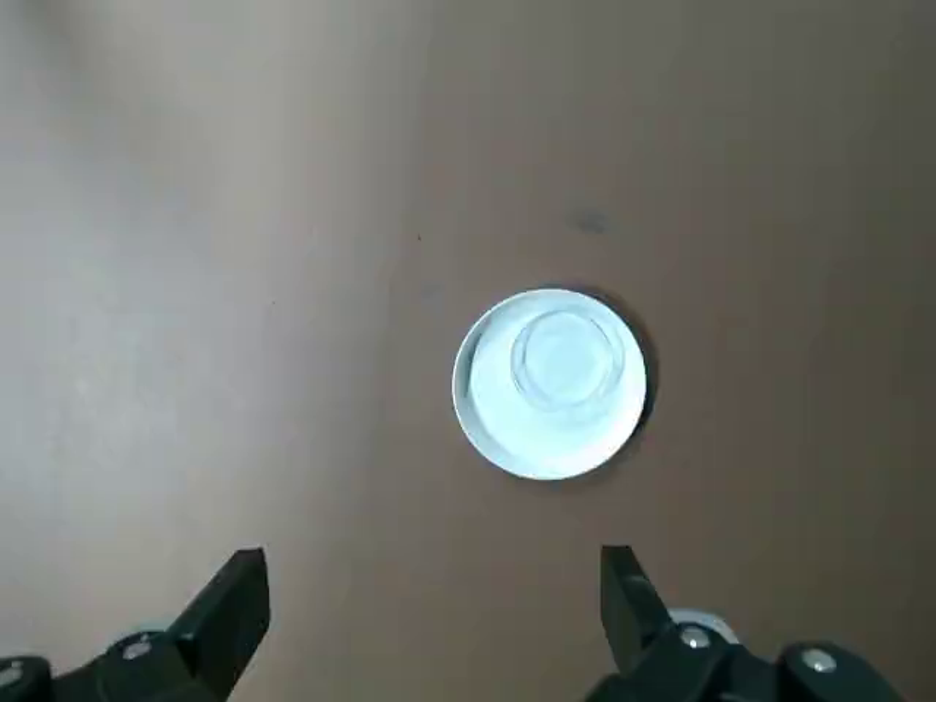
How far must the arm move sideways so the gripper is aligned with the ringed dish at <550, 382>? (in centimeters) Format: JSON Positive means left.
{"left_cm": -8.6}
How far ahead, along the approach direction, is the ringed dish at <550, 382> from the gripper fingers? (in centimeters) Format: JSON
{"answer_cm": 40.0}
